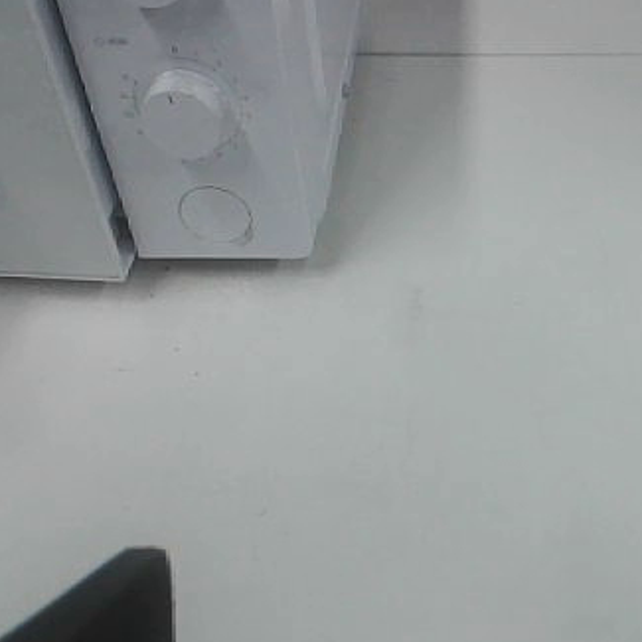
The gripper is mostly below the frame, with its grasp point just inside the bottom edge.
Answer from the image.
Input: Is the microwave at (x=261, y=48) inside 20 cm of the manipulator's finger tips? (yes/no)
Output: No
